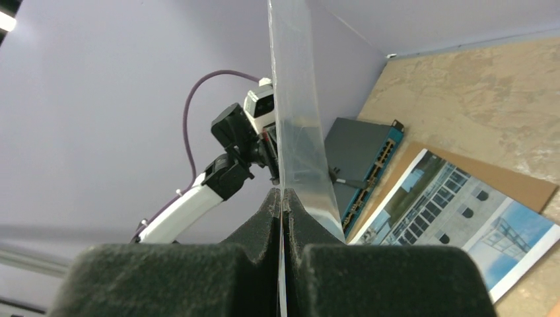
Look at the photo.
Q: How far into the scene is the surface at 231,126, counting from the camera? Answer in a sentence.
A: The surface at 231,126 has a depth from the camera of 19.2 in.
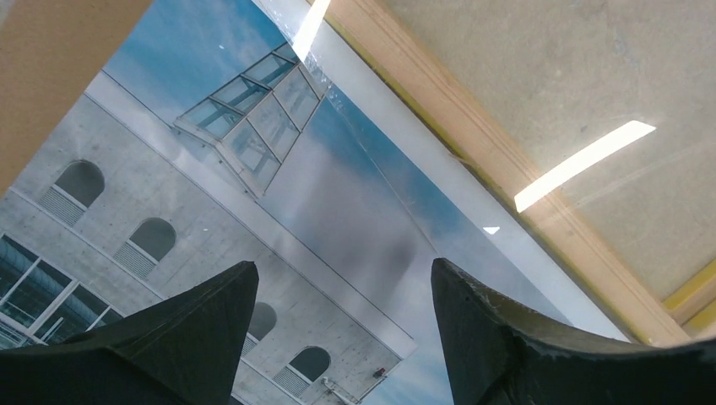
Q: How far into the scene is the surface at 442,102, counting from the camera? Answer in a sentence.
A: The surface at 442,102 has a depth from the camera of 5.5 in.
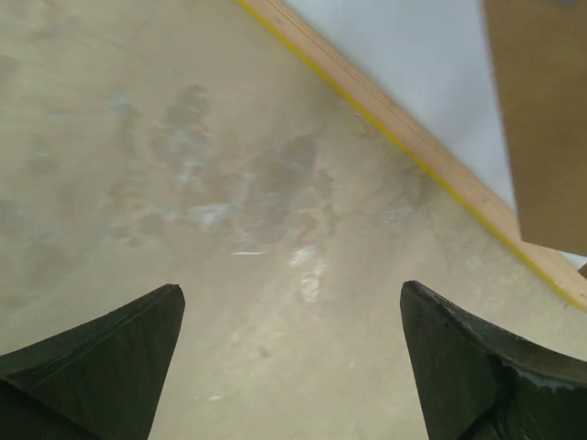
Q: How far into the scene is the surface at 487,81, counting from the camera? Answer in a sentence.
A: The surface at 487,81 has a depth from the camera of 9.9 in.
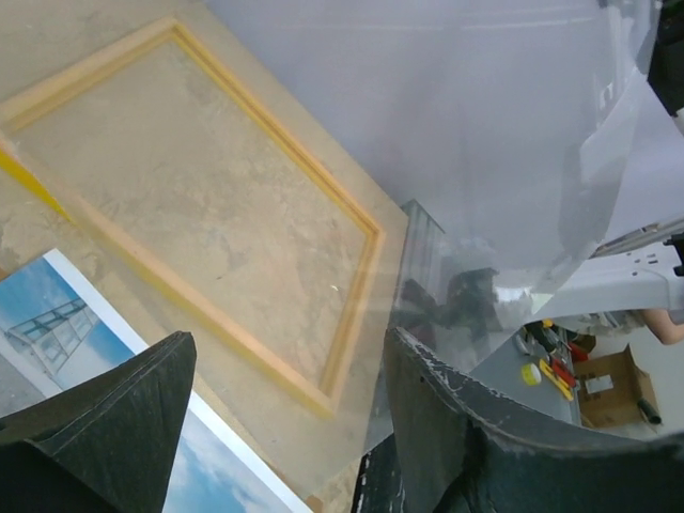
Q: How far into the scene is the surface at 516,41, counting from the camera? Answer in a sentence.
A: The surface at 516,41 has a depth from the camera of 24.7 in.
